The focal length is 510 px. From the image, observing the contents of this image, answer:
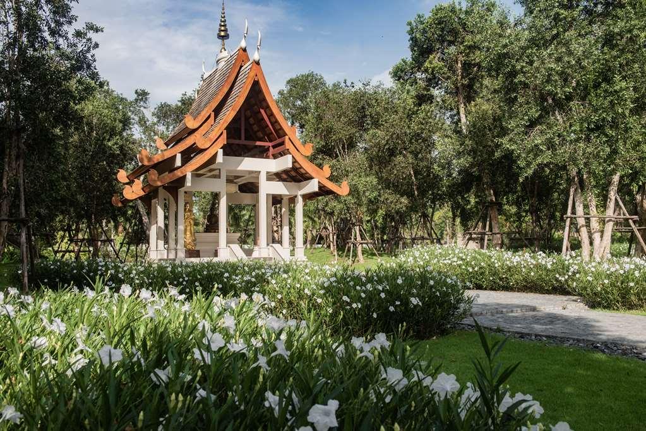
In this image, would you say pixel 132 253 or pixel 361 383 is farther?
pixel 132 253

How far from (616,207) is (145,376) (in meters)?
25.0

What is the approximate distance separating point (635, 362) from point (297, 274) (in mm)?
4425

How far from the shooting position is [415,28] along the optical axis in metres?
27.3

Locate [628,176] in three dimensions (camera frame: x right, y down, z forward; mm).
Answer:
(10029, -1287, 16750)

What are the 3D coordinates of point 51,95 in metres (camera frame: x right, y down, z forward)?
(-7.26, -3.21, 13.62)

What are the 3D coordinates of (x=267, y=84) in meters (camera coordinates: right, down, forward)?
(-1.82, -4.27, 16.66)

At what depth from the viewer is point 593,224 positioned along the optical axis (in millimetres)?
17016

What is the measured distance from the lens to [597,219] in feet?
58.4

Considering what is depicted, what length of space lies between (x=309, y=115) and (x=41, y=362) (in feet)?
89.6

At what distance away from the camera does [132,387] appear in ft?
6.11

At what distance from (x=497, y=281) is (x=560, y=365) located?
750cm

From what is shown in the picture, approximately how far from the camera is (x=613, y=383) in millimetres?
4809

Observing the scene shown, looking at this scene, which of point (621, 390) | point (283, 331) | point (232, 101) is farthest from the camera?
point (232, 101)

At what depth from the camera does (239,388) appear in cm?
179

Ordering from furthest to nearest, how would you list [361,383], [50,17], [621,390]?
[50,17] > [621,390] > [361,383]

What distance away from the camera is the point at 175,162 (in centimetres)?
1623

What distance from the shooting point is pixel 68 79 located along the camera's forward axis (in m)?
13.8

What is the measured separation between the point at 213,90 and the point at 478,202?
13637 millimetres

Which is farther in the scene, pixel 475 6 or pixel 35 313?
pixel 475 6

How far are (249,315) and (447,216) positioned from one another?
35847 millimetres

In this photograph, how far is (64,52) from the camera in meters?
13.8

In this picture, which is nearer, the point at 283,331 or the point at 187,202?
the point at 283,331
